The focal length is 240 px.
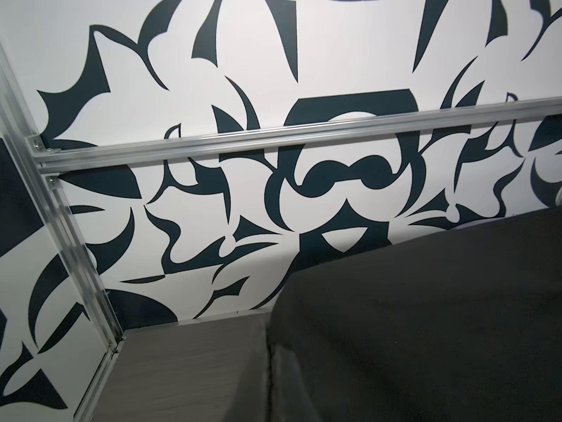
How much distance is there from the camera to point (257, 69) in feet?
1.37

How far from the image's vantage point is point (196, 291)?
58.7 cm

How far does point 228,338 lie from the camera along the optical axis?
0.54 meters

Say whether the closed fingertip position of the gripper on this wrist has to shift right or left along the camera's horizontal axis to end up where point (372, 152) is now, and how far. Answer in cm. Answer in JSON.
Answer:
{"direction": "right", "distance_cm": 20.7}

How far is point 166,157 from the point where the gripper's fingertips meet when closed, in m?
0.41

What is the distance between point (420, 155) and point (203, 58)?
0.50 metres

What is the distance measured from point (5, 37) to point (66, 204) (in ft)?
0.87

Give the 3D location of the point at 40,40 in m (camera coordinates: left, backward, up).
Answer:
(0.383, -0.342, 0.253)

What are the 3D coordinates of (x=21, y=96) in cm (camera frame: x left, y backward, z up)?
(43.6, -36.3, 17.9)

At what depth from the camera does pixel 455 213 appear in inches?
25.30

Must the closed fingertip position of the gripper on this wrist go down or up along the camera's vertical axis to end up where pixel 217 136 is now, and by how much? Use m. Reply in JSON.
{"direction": "up", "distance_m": 0.178}

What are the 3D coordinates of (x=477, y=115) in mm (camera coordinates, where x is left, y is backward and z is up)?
(-405, -507, 185)

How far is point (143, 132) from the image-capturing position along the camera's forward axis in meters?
0.42

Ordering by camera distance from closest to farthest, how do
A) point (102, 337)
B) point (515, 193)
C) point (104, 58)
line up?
1. point (104, 58)
2. point (102, 337)
3. point (515, 193)

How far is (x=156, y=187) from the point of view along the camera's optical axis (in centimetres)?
47.0

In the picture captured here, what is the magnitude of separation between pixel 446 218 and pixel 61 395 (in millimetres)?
923

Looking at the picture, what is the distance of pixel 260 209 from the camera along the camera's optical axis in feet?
1.76

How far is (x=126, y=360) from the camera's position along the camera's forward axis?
0.50 m

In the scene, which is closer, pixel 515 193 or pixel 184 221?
pixel 184 221

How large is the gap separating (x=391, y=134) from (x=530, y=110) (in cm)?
29.1

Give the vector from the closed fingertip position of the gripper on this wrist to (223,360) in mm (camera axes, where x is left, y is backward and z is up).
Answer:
(116, -403, -245)

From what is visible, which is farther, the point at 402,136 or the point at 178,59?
the point at 402,136

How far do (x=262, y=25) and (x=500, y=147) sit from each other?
0.60m

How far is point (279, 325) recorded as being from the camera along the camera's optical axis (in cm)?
24.6

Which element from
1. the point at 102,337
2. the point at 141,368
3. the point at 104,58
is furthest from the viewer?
the point at 102,337

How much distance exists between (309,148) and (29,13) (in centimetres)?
50.3

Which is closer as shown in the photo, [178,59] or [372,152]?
[178,59]
